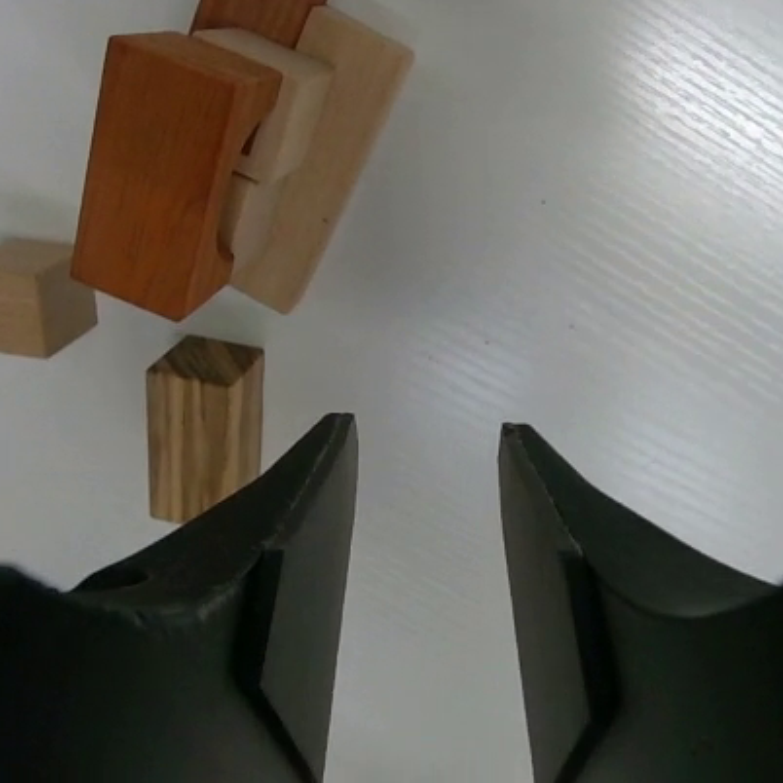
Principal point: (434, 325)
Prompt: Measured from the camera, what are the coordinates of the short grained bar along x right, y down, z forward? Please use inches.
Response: (-2.9, 1.2, 9.7)

